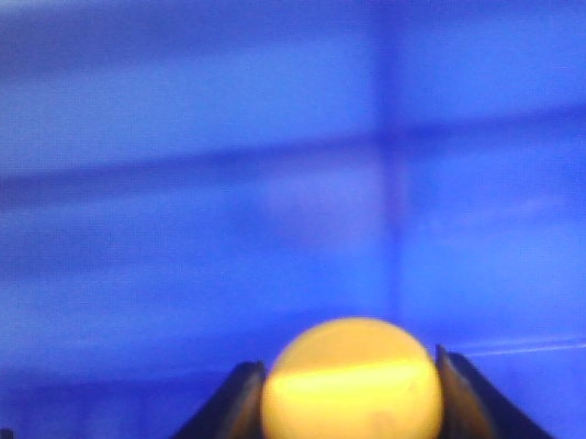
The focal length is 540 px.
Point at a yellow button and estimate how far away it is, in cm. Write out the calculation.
Pixel: (351, 411)
Edges: (261, 407), (441, 407)
Size in pixels = 441 - 261 = 180 px
Physical size ≈ 3.1 cm
Distance = focal length × physical size / size in pixels = 540 × 3.1 / 180 = 9.3 cm
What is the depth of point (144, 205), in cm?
10.2
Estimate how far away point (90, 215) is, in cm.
10.3
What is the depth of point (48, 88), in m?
0.075
